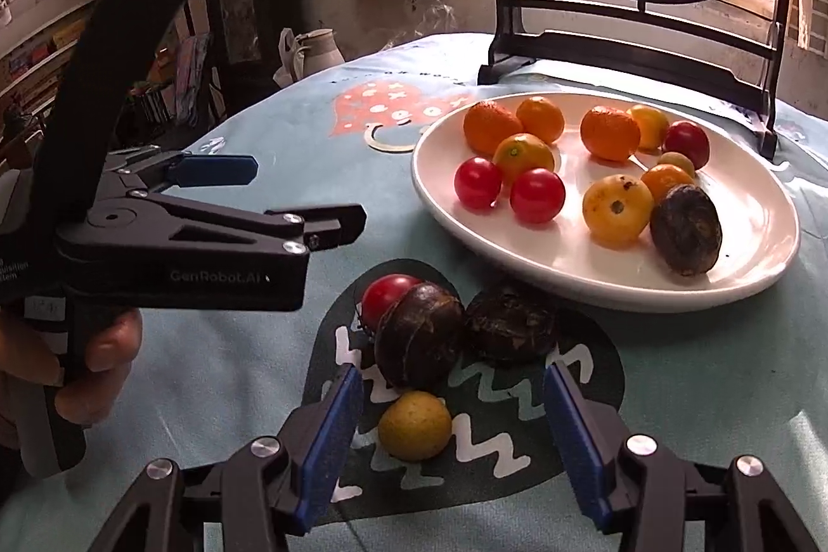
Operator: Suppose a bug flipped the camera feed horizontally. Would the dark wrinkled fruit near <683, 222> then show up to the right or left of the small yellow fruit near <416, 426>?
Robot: left
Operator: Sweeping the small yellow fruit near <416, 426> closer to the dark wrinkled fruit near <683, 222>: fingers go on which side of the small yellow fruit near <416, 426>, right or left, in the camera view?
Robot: left
